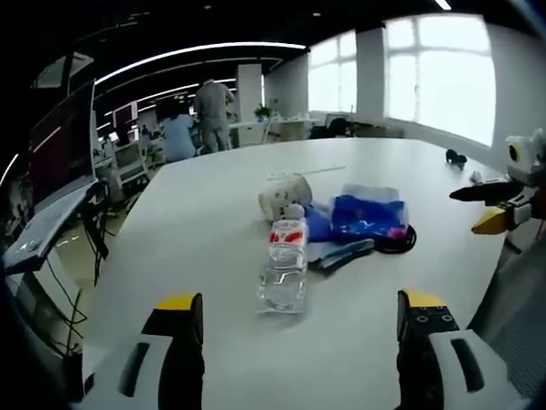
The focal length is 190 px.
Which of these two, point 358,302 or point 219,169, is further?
point 219,169

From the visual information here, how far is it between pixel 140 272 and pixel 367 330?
351mm

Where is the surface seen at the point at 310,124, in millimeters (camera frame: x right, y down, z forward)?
(649, -1453, 3251)

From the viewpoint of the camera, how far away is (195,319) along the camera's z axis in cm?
7.8

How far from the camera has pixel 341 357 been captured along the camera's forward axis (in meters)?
0.14

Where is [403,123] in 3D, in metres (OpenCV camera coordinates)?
(1.780, -1.179, 2.074)

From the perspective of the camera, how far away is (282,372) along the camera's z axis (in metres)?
0.13

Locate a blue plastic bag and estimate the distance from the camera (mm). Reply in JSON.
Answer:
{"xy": [364, 218], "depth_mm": 301}

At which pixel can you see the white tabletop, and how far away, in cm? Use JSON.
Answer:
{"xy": [194, 216], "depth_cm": 41.9}

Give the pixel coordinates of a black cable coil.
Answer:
[399, 240]

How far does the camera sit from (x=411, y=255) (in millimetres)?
245

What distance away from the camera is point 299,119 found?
3.35 meters

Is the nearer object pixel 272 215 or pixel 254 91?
pixel 272 215

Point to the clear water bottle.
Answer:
[284,264]

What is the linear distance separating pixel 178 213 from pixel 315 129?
275.9 centimetres

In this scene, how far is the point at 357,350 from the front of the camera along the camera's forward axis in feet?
0.46

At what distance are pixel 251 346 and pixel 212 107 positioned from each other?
106.88 inches

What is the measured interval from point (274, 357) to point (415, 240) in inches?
11.55

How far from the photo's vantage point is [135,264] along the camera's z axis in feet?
0.92

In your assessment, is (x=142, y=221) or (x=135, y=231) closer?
(x=135, y=231)

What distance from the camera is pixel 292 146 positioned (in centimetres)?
101.8
